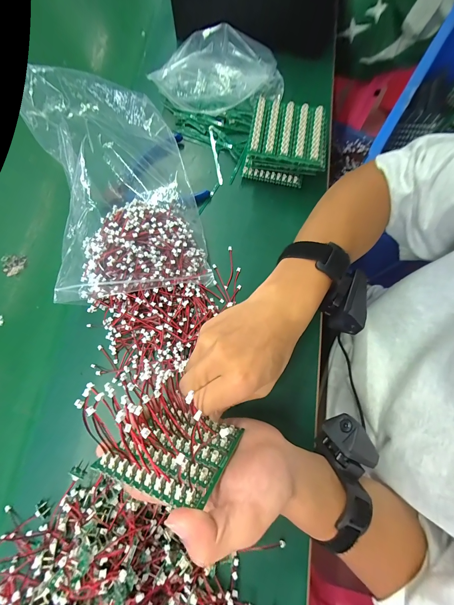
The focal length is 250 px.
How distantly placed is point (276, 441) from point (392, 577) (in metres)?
0.165

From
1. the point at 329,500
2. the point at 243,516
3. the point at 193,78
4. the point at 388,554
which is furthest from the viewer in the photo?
the point at 193,78

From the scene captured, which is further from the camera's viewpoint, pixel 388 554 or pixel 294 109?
pixel 294 109

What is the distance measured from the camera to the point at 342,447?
0.219m

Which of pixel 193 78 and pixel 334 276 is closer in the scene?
pixel 334 276

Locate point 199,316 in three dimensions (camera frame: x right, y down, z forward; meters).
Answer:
(-0.031, 0.016, 0.295)

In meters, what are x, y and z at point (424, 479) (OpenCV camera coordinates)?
(0.174, 0.156, 0.225)

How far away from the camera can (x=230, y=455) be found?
196 mm

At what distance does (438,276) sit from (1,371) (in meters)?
1.005

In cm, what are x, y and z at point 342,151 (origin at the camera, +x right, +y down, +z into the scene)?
(35.6, -46.6, 78.6)

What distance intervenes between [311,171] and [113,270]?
26.9 centimetres

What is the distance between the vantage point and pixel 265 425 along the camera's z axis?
0.228 m

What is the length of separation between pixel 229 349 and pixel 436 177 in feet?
0.812

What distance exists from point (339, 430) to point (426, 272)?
0.634 feet

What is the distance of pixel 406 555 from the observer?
0.230m

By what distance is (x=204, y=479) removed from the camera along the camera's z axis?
0.553ft

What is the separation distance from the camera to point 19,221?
23.86 inches

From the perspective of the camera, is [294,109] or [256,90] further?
[256,90]

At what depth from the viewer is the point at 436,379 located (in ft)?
0.842

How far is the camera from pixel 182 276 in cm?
29.3

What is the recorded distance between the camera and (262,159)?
311mm

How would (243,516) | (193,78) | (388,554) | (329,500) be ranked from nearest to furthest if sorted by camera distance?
(243,516) < (329,500) < (388,554) < (193,78)

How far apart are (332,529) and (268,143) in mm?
387
